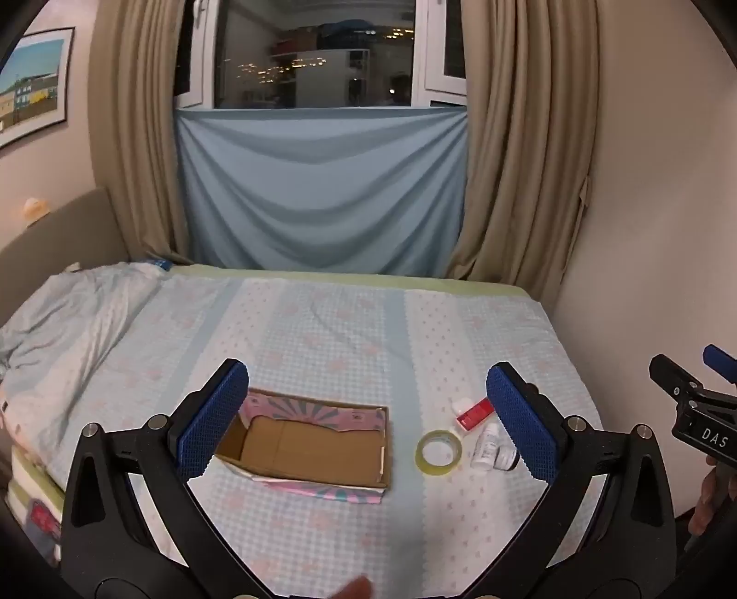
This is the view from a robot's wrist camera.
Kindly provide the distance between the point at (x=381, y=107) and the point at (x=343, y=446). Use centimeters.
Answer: 109.7
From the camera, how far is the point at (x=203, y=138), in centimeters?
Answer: 94.1
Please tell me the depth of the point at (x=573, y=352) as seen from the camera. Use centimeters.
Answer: 79.5
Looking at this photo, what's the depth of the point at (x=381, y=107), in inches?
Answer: 36.4
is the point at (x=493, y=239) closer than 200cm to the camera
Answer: Yes
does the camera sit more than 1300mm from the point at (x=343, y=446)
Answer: No
